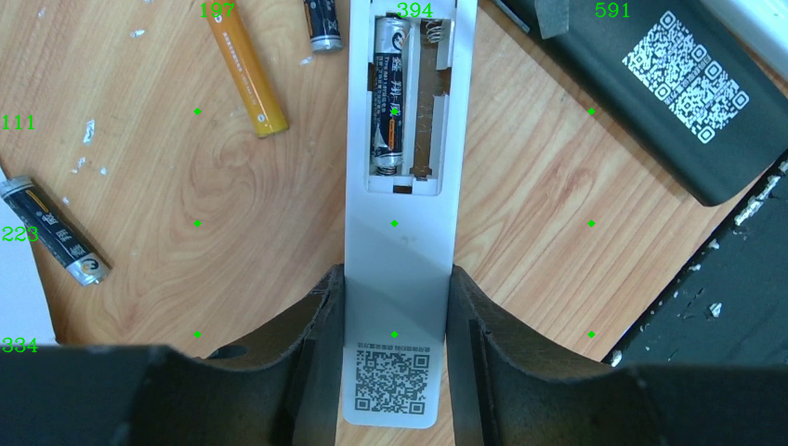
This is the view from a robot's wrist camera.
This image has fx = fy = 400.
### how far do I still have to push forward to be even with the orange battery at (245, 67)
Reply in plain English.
3.8 cm forward.

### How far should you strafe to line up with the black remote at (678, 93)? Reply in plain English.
8.8 cm to the right, roughly.

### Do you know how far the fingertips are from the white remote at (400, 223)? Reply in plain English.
3.0 cm away.

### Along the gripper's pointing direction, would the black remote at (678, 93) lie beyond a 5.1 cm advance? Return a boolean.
False

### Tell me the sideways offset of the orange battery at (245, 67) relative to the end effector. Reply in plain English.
4.8 cm to the left or so.

